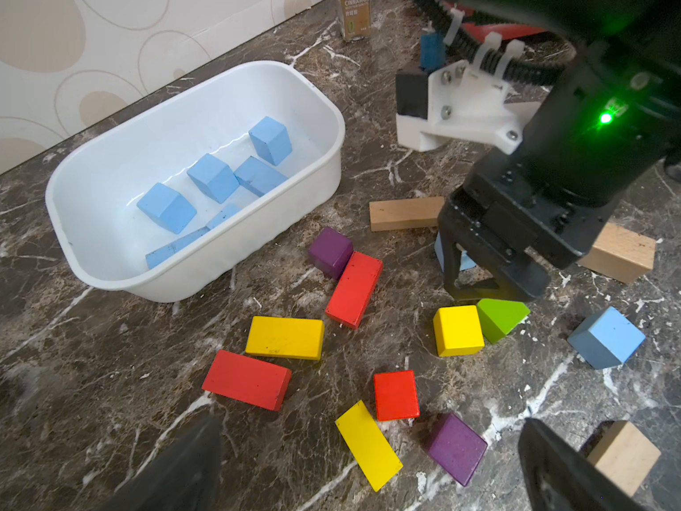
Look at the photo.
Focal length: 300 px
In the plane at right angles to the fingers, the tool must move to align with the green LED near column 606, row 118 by 3.7 inches to the right and 3.3 inches up.
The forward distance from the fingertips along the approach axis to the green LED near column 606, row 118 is 2.7 inches.
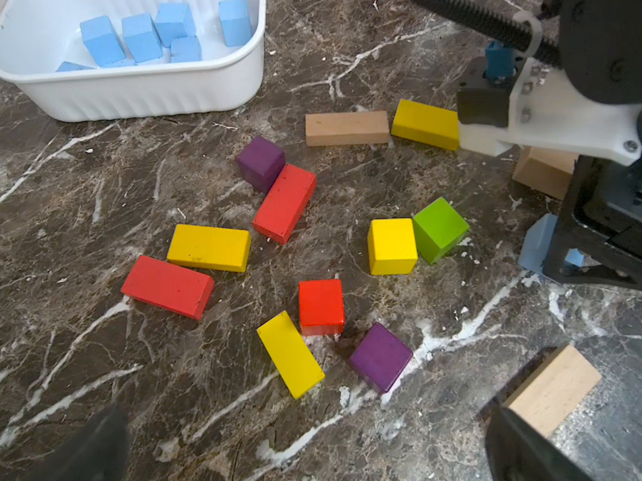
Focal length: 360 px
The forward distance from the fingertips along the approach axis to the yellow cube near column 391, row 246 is 6.2 inches.
